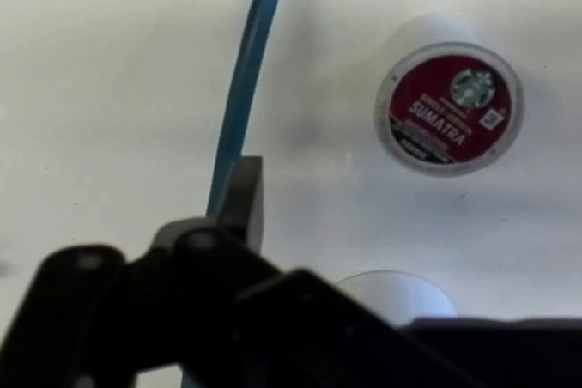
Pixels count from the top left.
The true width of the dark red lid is 0.046m.
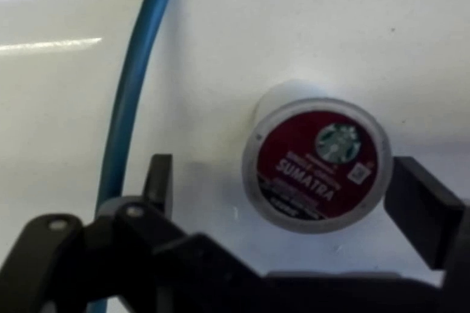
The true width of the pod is 0.049m.
